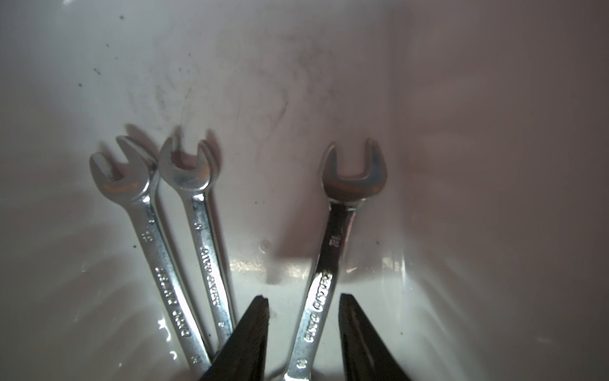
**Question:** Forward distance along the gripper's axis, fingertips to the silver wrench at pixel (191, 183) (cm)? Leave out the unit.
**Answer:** 2.3

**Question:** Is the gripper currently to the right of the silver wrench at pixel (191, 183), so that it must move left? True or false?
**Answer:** true

